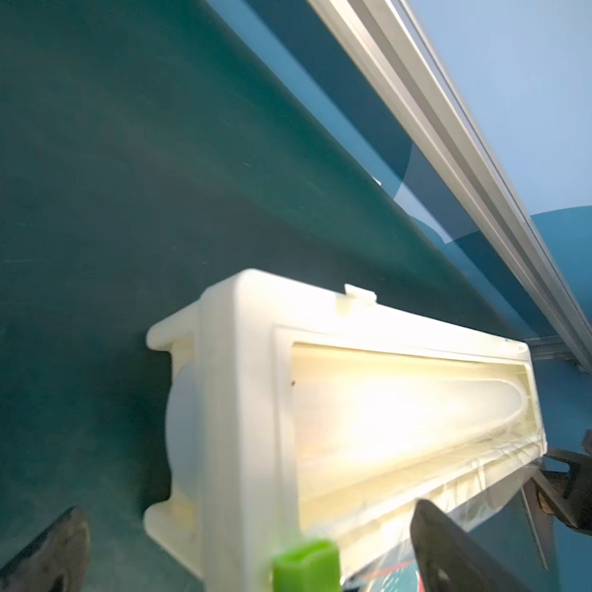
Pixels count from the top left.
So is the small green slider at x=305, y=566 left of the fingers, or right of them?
right
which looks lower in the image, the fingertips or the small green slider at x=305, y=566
the small green slider at x=305, y=566
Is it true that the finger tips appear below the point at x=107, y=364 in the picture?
yes
